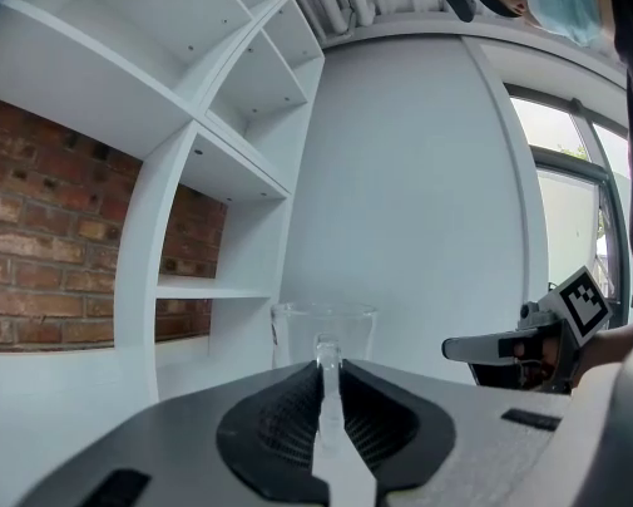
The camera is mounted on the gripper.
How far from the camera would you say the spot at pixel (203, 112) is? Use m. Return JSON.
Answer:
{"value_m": 0.241}
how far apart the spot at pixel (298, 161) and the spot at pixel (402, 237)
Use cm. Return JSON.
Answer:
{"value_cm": 44.4}
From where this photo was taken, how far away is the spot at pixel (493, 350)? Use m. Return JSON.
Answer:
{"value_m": 0.127}
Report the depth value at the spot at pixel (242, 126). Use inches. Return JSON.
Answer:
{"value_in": 23.3}
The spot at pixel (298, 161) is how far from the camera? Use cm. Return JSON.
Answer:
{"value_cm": 50.7}
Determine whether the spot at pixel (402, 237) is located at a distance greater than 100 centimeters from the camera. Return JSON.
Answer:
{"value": false}
